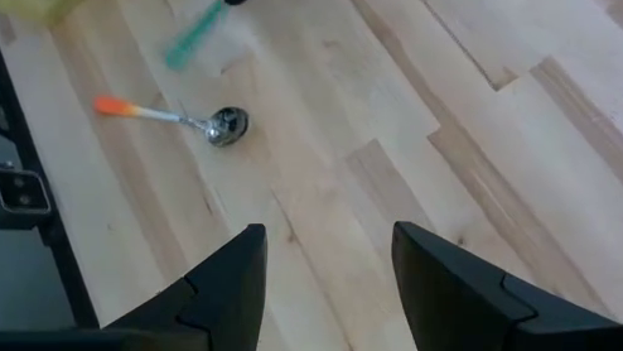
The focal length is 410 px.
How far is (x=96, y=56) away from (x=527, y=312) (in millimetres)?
428

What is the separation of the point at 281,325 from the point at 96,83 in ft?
0.921

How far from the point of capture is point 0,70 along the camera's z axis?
1.378 feet

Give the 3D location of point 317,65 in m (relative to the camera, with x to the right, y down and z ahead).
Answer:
(0.004, -0.088, 0.331)

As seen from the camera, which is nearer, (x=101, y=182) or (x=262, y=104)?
(x=262, y=104)

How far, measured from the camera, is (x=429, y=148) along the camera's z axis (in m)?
0.298

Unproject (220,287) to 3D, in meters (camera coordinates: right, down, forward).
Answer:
(-0.016, 0.019, 0.071)

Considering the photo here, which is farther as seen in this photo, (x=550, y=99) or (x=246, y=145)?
(x=246, y=145)

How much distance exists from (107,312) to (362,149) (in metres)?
0.250

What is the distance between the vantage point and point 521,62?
0.959 ft

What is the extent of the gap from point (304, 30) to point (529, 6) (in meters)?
0.167

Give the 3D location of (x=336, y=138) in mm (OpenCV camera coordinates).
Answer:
(18, -28, 316)

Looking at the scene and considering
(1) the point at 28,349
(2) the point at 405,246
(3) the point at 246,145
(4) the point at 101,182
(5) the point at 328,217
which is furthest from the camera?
(4) the point at 101,182

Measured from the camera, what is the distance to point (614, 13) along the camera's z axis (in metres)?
0.283

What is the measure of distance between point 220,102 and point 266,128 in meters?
0.049

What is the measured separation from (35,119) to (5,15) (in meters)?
0.139

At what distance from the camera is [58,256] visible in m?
0.359

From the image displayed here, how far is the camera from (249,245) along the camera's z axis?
0.090 meters

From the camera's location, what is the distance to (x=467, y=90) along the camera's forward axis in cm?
29.8

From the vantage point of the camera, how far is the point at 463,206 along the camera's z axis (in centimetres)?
28.5

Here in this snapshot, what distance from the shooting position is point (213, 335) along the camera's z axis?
0.197ft

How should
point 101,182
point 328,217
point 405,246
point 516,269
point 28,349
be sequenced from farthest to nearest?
point 101,182 > point 328,217 > point 516,269 > point 405,246 > point 28,349

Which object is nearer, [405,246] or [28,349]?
[28,349]
